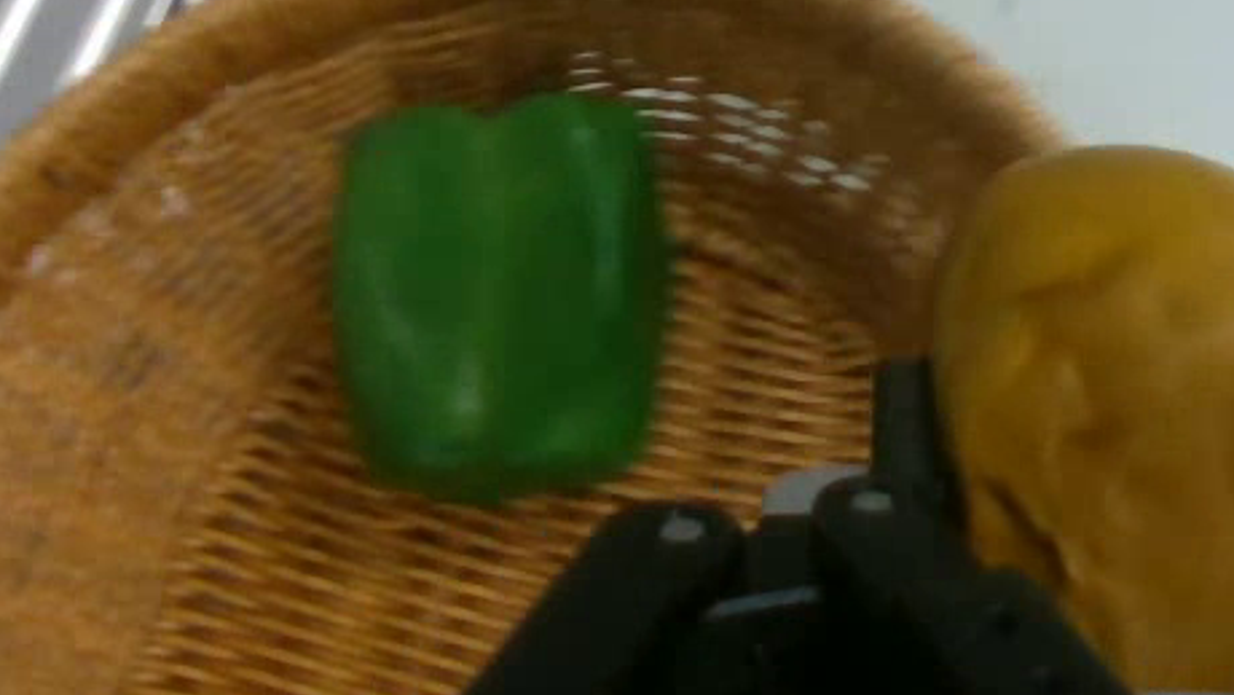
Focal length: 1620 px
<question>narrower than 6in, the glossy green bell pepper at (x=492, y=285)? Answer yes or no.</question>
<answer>yes</answer>
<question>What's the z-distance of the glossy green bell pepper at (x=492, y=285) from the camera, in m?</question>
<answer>0.302m</answer>
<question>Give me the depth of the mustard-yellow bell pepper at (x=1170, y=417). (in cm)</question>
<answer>14.3cm</answer>
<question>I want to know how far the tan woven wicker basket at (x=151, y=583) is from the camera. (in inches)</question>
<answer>13.7in</answer>
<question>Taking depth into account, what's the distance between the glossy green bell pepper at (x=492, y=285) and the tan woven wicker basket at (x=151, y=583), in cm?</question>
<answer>11.5cm</answer>
